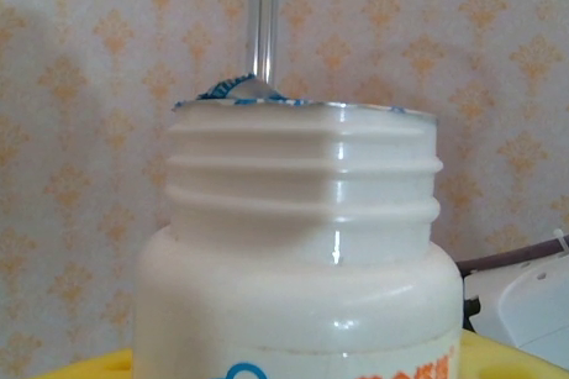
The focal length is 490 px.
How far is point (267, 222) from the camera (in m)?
0.056
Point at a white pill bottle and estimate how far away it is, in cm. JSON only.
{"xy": [294, 304], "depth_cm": 5.3}
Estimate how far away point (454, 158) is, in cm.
66.7
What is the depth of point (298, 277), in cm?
5.5
